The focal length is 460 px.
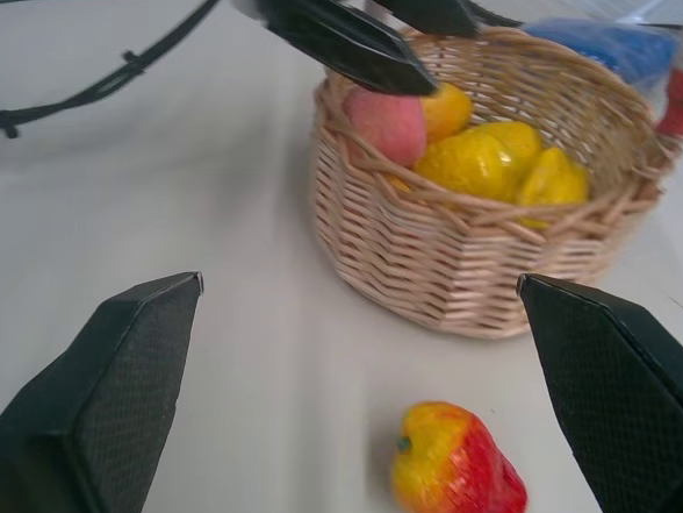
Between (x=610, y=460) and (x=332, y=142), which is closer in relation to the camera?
(x=610, y=460)

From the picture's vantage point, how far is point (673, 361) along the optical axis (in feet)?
0.21

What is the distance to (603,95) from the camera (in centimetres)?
28.1

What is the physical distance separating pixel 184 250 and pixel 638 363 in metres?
0.26

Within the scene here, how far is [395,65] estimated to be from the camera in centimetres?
15.6

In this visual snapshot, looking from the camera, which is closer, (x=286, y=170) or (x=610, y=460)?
(x=610, y=460)

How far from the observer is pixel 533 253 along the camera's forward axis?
0.20 m

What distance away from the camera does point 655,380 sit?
0.06m

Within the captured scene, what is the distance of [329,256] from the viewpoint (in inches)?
10.86

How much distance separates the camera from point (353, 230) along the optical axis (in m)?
0.23

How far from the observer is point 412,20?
20.7cm

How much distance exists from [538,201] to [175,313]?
21.6 cm

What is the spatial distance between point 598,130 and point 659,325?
0.836ft

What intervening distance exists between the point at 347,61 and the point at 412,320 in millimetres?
151

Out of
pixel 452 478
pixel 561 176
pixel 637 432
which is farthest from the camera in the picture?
pixel 561 176

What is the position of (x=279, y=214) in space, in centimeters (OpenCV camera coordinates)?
(-4.2, -2.9, 31.0)

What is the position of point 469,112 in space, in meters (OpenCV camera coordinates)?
(0.087, -0.098, 0.313)

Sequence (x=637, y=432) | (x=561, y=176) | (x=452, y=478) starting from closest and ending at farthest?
(x=637, y=432)
(x=452, y=478)
(x=561, y=176)

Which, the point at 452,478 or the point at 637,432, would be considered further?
the point at 452,478

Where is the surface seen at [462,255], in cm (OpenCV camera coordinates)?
(5.3, -0.1, 20.1)

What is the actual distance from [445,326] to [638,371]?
17.6cm

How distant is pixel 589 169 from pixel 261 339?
22.3 centimetres

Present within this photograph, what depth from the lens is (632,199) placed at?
0.644 ft
